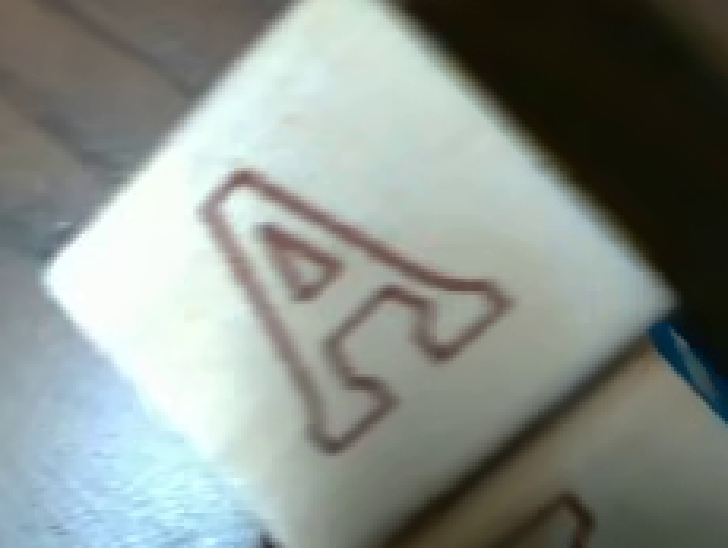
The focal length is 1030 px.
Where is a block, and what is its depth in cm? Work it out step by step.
Pixel: (349, 283)
Endpoints: (197, 111), (499, 444)
Size in pixels = sqrt((499 - 197)^2 + (444 - 111)^2) = 450 px
Physical size ≈ 3.0 cm
Depth = focal length * physical size / size in pixels = 1030 * 3.0 / 450 = 6.9 cm
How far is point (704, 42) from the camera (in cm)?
8.5
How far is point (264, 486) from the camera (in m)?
0.07
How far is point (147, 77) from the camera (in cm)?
10.0
